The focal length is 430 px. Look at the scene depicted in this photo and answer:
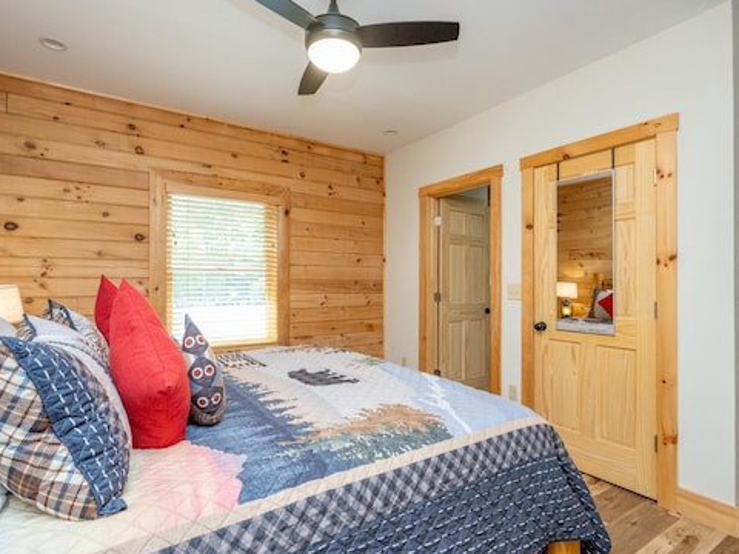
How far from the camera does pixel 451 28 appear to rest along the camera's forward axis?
5.98 ft

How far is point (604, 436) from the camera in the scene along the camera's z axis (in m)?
2.61

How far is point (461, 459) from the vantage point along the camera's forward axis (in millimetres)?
1320

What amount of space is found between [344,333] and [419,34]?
3.00 meters

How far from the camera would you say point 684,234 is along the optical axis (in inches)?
88.8

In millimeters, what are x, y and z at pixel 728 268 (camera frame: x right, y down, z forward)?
(1792, -41, 2089)

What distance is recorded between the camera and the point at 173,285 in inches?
138

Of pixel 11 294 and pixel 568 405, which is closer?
pixel 11 294

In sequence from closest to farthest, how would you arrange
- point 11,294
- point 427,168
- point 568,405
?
point 11,294, point 568,405, point 427,168

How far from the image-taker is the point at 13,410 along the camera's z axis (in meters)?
0.87

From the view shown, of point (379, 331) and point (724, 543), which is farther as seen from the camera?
point (379, 331)

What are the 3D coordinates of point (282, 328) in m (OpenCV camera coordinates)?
(-0.81, 0.48, 3.96)

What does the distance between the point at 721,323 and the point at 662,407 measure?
0.54 metres

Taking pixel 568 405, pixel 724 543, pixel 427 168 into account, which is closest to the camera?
pixel 724 543

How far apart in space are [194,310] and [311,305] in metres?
1.06

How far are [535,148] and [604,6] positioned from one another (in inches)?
39.1

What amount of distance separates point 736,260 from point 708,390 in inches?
26.5

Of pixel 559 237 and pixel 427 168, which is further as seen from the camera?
pixel 427 168

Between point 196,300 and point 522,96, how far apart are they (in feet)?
9.97

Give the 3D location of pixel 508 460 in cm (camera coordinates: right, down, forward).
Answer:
(47, 62, 141)

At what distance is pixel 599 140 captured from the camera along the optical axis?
2630 mm

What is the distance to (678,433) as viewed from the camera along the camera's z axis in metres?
2.26

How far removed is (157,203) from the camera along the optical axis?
11.2ft
